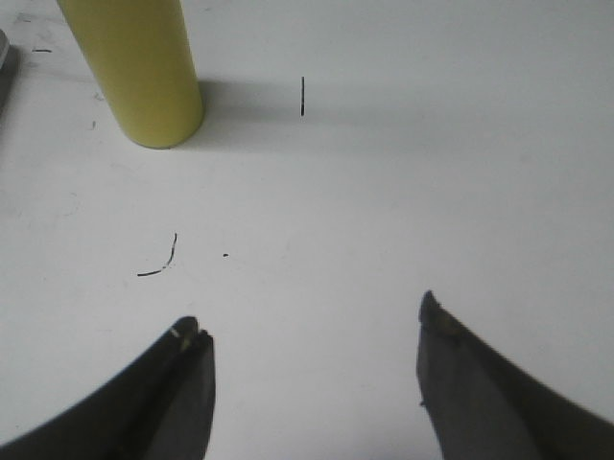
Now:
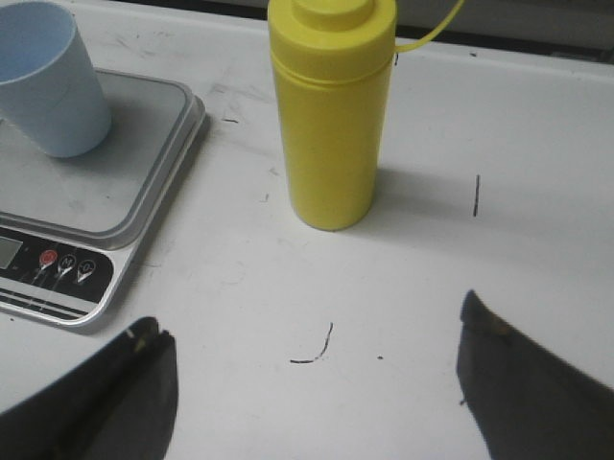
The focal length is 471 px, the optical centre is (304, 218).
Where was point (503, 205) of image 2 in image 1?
[325, 102]
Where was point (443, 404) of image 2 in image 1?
[284, 283]
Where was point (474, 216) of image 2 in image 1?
[302, 115]
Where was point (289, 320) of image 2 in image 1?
[132, 239]
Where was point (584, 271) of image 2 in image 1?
[397, 149]
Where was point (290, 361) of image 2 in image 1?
[137, 275]
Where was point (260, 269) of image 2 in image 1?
[96, 196]
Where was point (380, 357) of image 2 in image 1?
[225, 255]
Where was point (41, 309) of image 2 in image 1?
out of view
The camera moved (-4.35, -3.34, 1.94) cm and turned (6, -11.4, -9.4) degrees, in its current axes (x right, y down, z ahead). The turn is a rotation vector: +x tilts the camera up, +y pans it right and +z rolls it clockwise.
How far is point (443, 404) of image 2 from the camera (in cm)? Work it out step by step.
Match in image 1: (284, 283)
Lens distortion: small
Without the rotation = (284, 283) rotated by (-6, 11.4, 9.4) degrees = (364, 338)
Shift in x = 364 - 443 = -79 px
Pixels from centre = 364 - 304 = 60 px
Depth = (focal length * move right - pixels from centre * move ahead) / shift = (471 * (-4.35) - 60 * 1.94) / (-79) = (-2048.85 - 116.4) / (-79) = -2165.25 / (-79) = 27.4 cm
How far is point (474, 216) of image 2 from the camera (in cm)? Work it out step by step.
Match in image 1: (302, 115)
Lens distortion: small
Without the rotation = (302, 115) rotated by (-6, 11.4, 9.4) degrees = (409, 173)
Shift in x = 409 - 474 = -65 px
Pixels from centre = 409 - 304 = 105 px
Depth = (focal length * move right - pixels from centre * move ahead) / shift = (471 * (-4.35) - 105 * 1.94) / (-65) = (-2048.85 - 203.7) / (-65) = -2252.55 / (-65) = 34.7 cm
